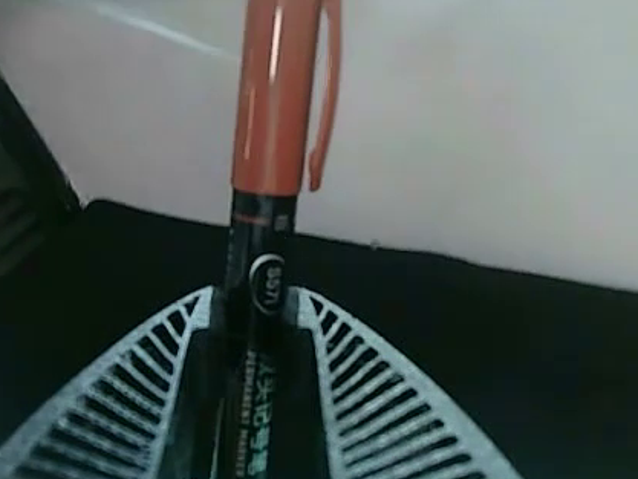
> Depth reading at the white wall at (559, 95)?
around 0.352 meters
> Which of the point at (631, 149) and the point at (375, 179) is at the greater distance from the camera?
the point at (375, 179)
> Work out how far the point at (631, 149) is from the white wall at (559, 95).
around 0.046 meters
> Along the viewing direction, how far away is the point at (95, 345)?
around 0.531 meters
> What's the z-distance of the point at (533, 314) from the camera?
around 0.422 meters
> Under 0.93 meters from the camera, the point at (389, 166)? Reply YES or NO.
YES
> i need the depth for the point at (637, 355)
around 0.380 meters
